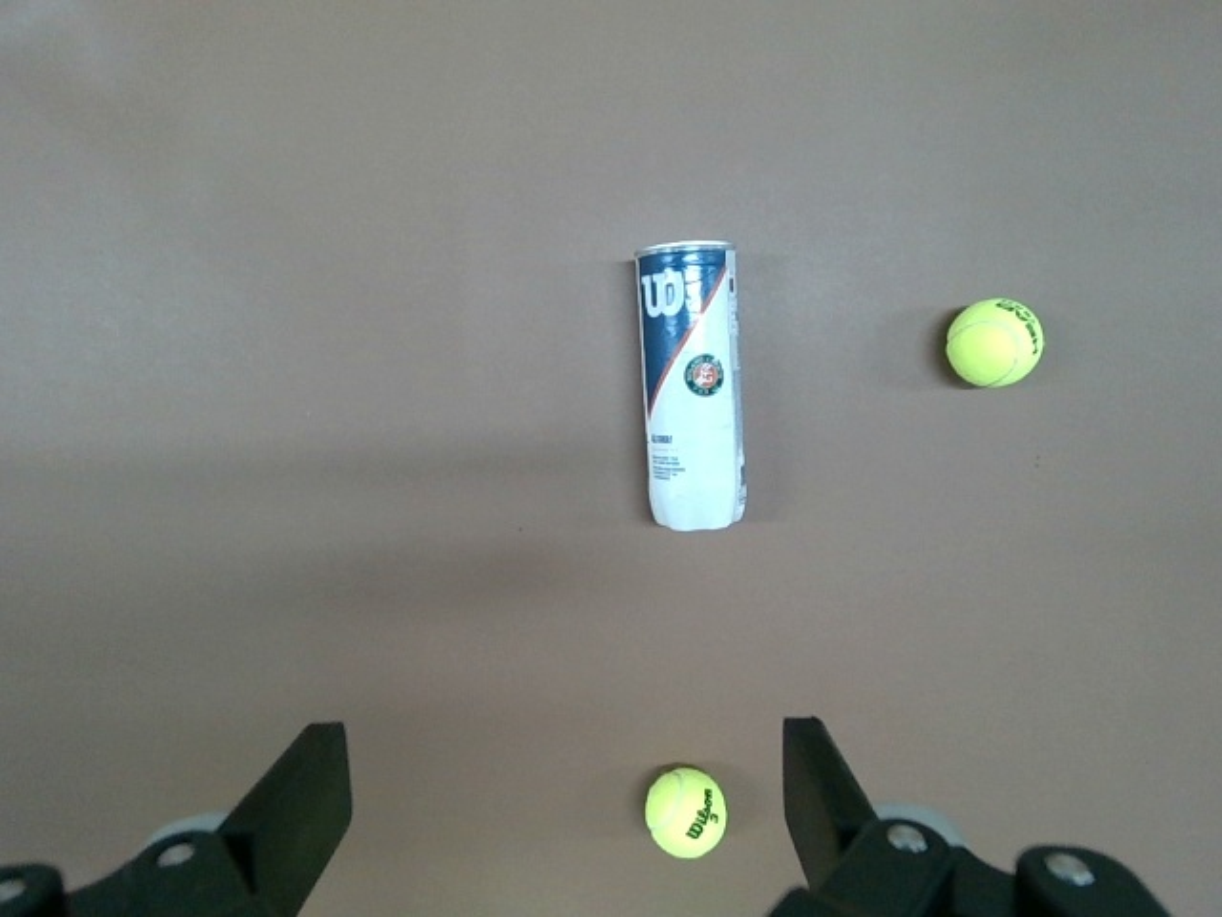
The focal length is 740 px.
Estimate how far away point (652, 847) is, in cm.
65.9
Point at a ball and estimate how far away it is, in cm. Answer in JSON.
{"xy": [995, 339], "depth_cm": 54.0}
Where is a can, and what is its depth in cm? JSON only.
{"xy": [684, 277], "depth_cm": 51.5}
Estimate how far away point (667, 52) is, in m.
0.559
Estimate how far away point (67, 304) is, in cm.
58.6
